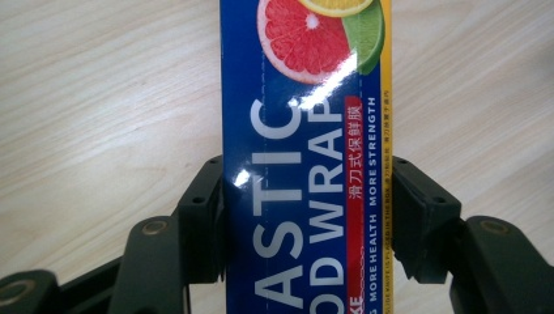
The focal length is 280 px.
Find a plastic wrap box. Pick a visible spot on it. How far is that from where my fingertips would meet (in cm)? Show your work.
Where the fingertips would meet: at (301, 175), depth ≈ 11.4 cm
Plastic wrap box: at (303, 162), depth ≈ 8.1 cm
Forward = object depth - fingertip depth = 8.1 - 11.4 = -3.3 cm
Right of the fingertips ≈ -0.2 cm
Down from the fingertips ≈ -0.6 cm
Straight-line distance = sqrt(forward^2 + right^2 + down^2) = sqrt((-3.3)^2 + (-0.2)^2 + (-0.6)^2) = 3.4 cm
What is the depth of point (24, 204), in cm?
16.1
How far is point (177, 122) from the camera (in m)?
0.171
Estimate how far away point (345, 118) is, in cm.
8.2
